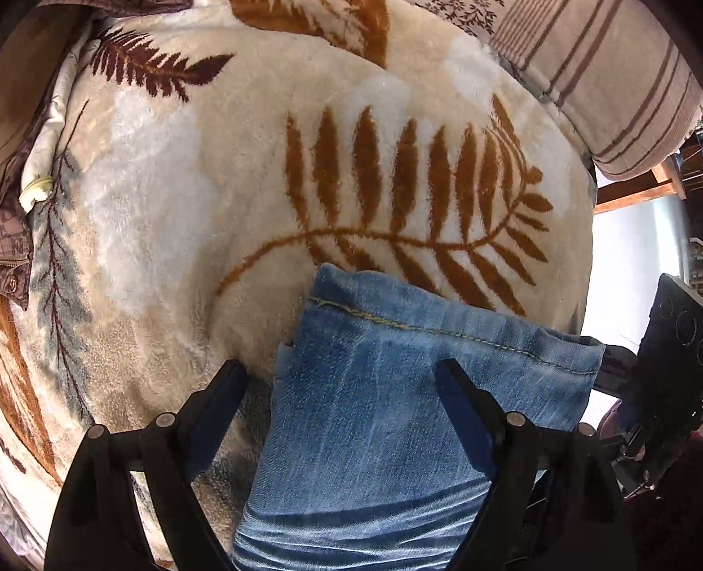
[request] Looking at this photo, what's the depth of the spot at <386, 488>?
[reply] about 10.6 centimeters
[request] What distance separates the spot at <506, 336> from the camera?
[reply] about 11.9 centimeters
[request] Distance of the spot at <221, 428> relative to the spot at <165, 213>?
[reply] about 9.4 centimeters
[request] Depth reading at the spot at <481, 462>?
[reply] about 6.5 centimeters
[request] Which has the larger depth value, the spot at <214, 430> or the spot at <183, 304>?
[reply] the spot at <183, 304>
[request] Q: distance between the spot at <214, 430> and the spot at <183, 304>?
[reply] about 5.5 centimeters
